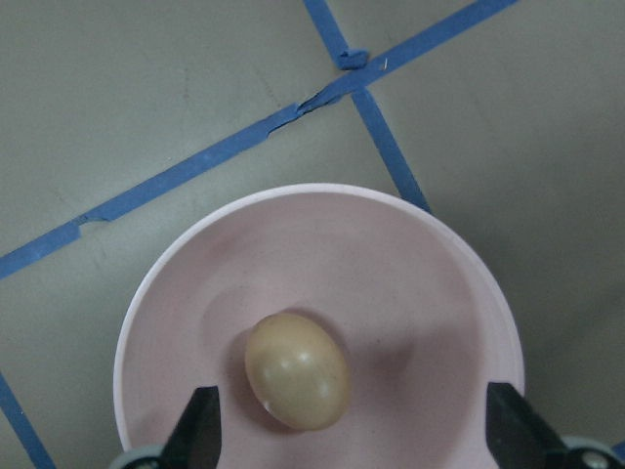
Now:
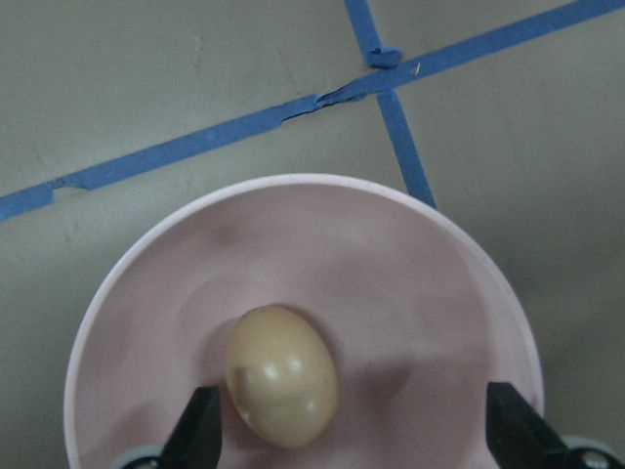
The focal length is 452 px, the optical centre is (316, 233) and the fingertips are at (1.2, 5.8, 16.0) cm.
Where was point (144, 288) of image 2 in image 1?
[166, 303]
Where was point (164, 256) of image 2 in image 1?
[179, 273]
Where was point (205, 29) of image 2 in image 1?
[187, 61]
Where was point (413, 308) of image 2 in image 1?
[409, 287]
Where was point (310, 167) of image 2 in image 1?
[299, 172]
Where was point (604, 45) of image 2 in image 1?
[560, 11]
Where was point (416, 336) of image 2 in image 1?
[415, 310]
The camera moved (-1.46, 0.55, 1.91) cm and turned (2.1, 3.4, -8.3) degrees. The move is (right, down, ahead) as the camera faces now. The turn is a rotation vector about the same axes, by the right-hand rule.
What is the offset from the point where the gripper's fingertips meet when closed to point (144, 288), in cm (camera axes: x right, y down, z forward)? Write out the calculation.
Same point in image 1: (166, 303)
Lens distortion: small
Without the rotation = (166, 303) rotated by (-2.1, -3.4, 8.3) degrees = (125, 297)
Disparity in x = 125 - 144 = -19 px
Pixels from centre = 125 - 316 = -191 px
Depth = (focal length * move right - pixels from centre * move ahead) / disparity = (452 * (-1.46) - (-191) * 1.91) / (-19) = (-659.92 - (-364.81)) / (-19) = -295.11 / (-19) = 15.5 cm
Right of the camera = (x - centre x) * depth / focal length = (144 - 316) * 15.5 / 452 = -5.9 cm
Down from the camera = (y - centre y) * depth / focal length = (288 - 233) * 15.5 / 452 = 1.9 cm
From the fingertips = (right, down, depth) - fingertips = (-5.9, 1.9, 15.5) - (1.2, 5.8, 16.0) = (-7.1, -3.9, -0.5) cm
Between the fingers? no
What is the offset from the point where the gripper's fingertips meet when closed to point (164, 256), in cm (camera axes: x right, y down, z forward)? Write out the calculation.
Same point in image 1: (179, 273)
Lens distortion: small
Without the rotation = (179, 273) rotated by (-2.1, -3.4, 8.3) degrees = (143, 268)
Disparity in x = 143 - 164 = -21 px
Pixels from centre = 143 - 316 = -173 px
Depth = (focal length * move right - pixels from centre * move ahead) / disparity = (452 * (-1.46) - (-173) * 1.91) / (-21) = (-659.92 - (-330.43)) / (-21) = -329.49 / (-21) = 15.7 cm
Right of the camera = (x - centre x) * depth / focal length = (164 - 316) * 15.7 / 452 = -5.3 cm
Down from the camera = (y - centre y) * depth / focal length = (256 - 233) * 15.7 / 452 = 0.8 cm
From the fingertips = (right, down, depth) - fingertips = (-5.3, 0.8, 15.7) - (1.2, 5.8, 16.0) = (-6.5, -5.0, -0.3) cm
Between the fingers? no
